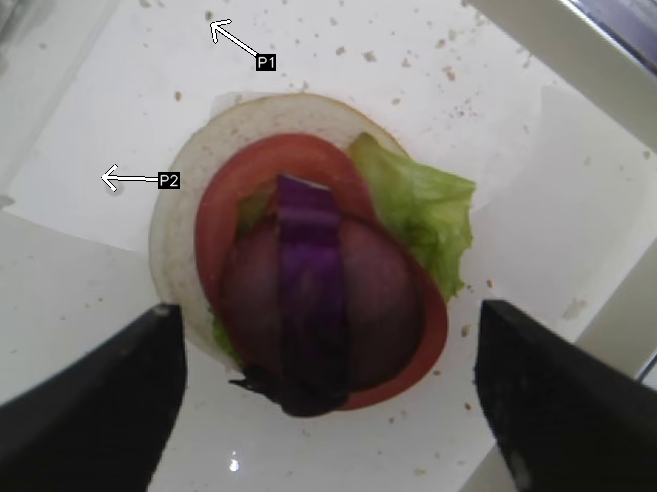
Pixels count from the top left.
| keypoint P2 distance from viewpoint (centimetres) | 16.8 |
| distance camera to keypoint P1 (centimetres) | 16.0 |
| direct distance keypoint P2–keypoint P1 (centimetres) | 6.1 |
